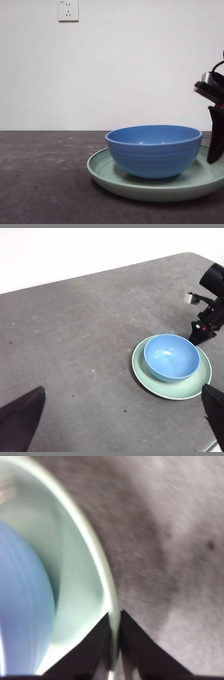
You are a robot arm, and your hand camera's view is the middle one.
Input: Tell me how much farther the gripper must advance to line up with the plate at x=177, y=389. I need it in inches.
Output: 13.0 inches
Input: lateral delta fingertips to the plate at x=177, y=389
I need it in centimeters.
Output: 12.5 centimeters right
